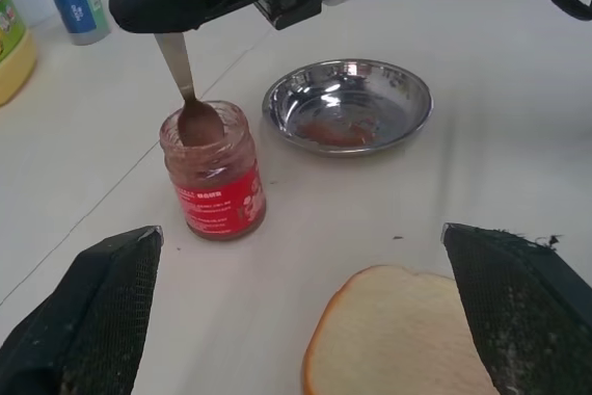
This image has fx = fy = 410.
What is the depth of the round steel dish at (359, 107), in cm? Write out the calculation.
Real size ≈ 13.7 cm
Edges: (263, 107), (432, 107)
Apparent size = 432 - 263 = 169 px
Depth = focal length × real size / apparent size = 410 × 13.7 / 169 = 33.2 cm
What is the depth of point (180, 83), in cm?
22.3
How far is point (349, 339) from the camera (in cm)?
20.3
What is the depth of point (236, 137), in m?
0.236
